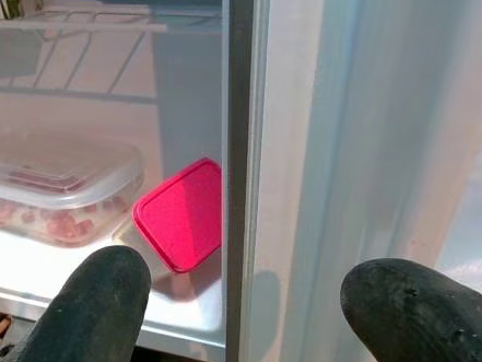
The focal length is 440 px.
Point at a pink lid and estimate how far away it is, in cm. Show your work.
Location: (178, 215)
Endpoints: (166, 180), (214, 249)
Span in pixels = sqrt((214 - 166)**2 + (249 - 180)**2) = 84 px
True span ~ 6.1 cm
Depth = focal length * true span / span in pixels = 440 * 6.1 / 84 = 32.0 cm
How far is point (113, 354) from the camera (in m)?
0.074
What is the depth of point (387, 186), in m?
0.118
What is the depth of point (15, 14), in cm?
37.2
